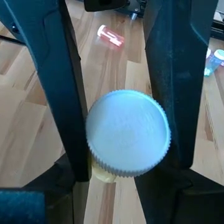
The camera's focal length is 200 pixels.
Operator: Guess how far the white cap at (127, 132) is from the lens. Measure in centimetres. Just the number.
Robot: 7
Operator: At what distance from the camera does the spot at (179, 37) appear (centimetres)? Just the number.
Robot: 6
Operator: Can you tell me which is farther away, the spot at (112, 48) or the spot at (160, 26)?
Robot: spot at (112, 48)
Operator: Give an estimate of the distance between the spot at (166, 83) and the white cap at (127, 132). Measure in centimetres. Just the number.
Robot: 2
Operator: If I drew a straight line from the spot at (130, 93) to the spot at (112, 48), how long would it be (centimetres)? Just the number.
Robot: 42
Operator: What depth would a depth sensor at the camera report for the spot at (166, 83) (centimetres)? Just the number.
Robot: 7
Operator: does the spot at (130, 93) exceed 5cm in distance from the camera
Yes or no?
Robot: yes
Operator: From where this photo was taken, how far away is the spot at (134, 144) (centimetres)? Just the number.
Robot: 7
